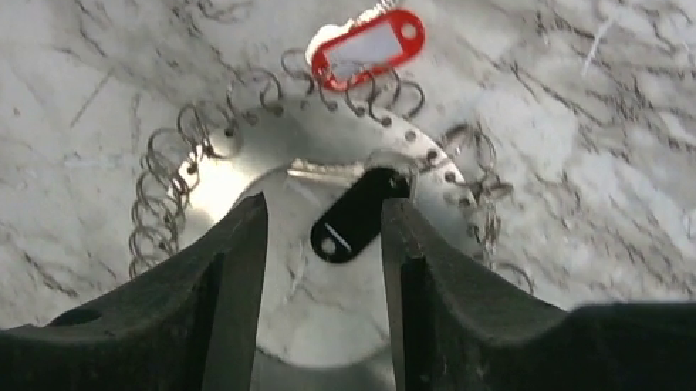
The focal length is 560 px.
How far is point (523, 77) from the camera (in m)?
0.226
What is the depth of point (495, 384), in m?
0.050
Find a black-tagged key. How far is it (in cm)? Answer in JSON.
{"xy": [348, 226], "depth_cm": 22.8}
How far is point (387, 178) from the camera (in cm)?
22.4
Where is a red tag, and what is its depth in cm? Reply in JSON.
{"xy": [372, 49], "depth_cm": 23.2}
